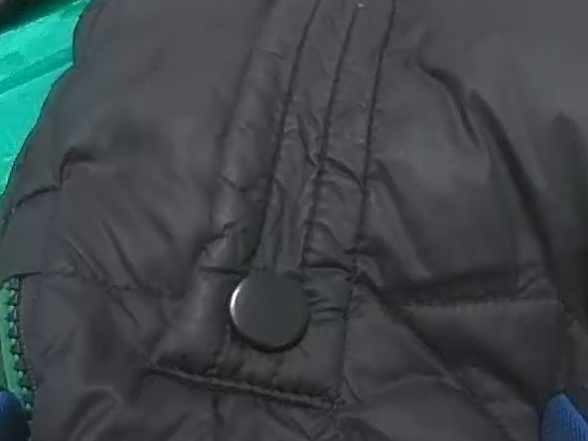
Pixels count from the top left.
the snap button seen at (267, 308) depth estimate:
0.116 m
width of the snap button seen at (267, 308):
0.015 m
